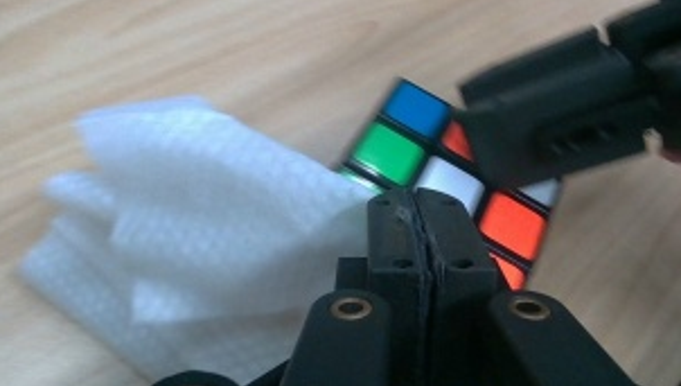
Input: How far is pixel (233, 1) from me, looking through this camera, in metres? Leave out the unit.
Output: 0.222
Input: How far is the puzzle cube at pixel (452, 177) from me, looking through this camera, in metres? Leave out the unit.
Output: 0.126
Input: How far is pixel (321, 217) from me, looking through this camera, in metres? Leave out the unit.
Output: 0.095
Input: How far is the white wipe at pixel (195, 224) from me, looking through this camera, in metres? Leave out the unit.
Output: 0.111
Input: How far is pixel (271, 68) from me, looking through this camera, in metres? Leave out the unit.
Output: 0.206
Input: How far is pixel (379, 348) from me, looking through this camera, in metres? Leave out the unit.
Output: 0.060
